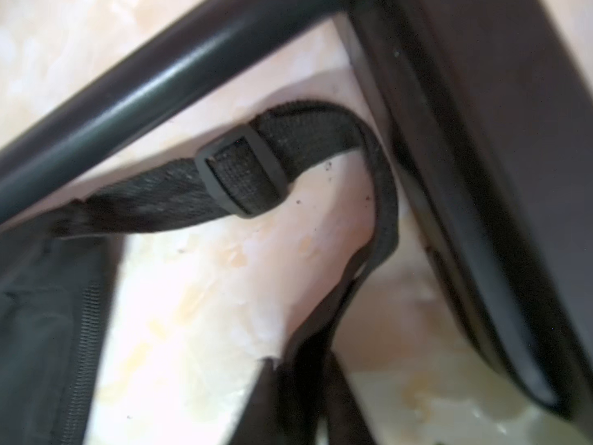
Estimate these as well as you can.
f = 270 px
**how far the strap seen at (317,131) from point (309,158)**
The distance is about 0.9cm.

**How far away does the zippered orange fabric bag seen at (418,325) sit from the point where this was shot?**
I don't see any zippered orange fabric bag in this image.

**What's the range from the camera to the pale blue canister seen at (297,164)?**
I can't find the pale blue canister in this picture.

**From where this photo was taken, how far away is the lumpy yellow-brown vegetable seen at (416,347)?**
I can't answer that: there isn't a lumpy yellow-brown vegetable in the photo.

